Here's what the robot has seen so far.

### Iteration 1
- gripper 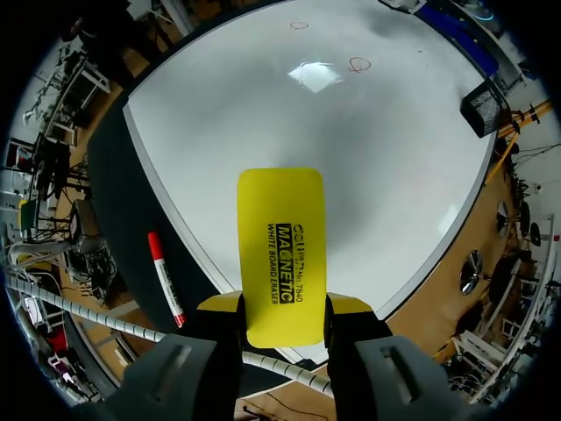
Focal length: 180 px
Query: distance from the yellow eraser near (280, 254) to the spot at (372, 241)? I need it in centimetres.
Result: 13.8
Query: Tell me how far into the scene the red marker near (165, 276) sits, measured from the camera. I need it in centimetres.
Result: 19.6
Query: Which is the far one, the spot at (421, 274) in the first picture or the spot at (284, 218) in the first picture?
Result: spot at (421, 274) in the first picture

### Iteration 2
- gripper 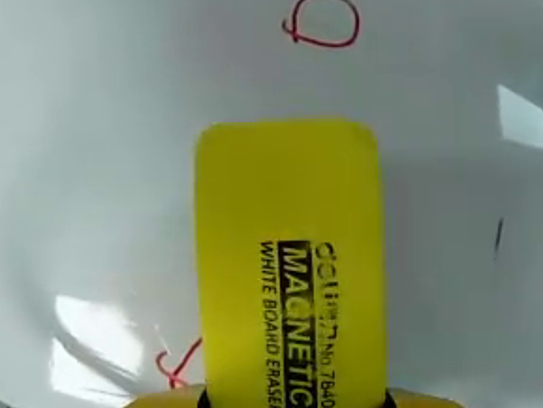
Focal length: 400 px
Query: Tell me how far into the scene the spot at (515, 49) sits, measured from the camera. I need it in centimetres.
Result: 16.0
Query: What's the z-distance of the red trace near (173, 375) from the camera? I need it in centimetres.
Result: 14.0

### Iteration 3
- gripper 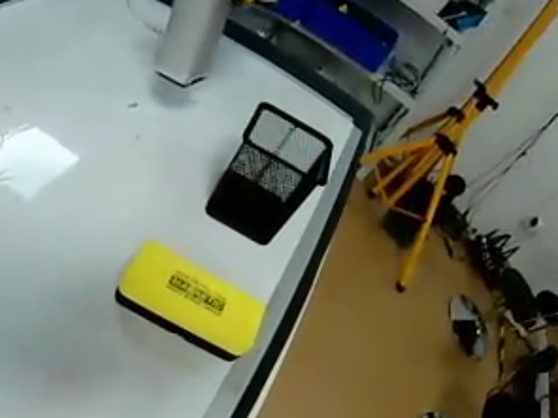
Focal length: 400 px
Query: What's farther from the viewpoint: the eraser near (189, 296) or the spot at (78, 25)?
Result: spot at (78, 25)
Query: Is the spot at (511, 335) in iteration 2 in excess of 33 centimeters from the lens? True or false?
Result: false
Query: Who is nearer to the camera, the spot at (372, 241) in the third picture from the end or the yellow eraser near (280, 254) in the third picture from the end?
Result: yellow eraser near (280, 254) in the third picture from the end
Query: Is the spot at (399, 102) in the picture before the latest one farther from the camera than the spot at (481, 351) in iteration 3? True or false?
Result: false
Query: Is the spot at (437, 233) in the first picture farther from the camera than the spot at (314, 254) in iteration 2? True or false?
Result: true
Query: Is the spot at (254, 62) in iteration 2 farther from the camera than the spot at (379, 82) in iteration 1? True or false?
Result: false
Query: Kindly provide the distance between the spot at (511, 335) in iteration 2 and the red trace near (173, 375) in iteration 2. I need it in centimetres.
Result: 13.8
